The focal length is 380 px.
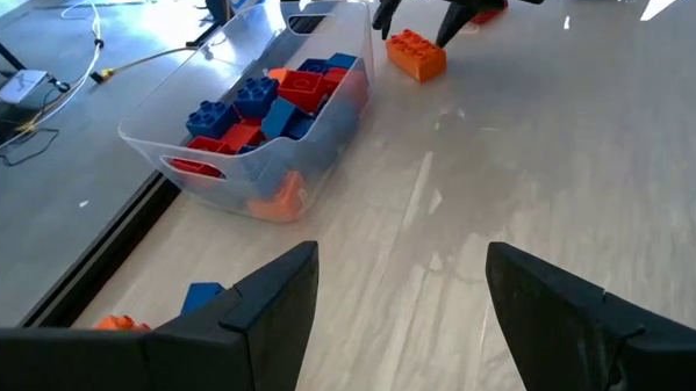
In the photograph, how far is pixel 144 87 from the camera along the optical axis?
2.363 metres

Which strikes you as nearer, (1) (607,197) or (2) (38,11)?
(1) (607,197)

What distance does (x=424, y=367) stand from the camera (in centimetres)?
20.3

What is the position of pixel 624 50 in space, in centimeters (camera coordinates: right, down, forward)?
(24.8, -13.0, 32.7)

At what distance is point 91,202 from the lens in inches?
69.13

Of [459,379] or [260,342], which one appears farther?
[459,379]

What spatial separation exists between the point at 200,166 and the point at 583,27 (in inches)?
14.94

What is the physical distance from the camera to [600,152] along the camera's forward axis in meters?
0.264

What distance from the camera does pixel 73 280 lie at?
279 millimetres

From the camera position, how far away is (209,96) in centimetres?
35.3

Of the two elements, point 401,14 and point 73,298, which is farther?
point 401,14

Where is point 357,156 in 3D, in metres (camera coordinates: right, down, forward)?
(0.008, -0.033, 0.320)

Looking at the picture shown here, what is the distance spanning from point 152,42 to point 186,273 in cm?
306.1

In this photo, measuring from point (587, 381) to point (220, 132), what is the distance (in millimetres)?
307

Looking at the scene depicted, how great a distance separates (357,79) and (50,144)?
2.512m

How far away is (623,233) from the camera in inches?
8.76

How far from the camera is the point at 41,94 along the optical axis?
2441 millimetres
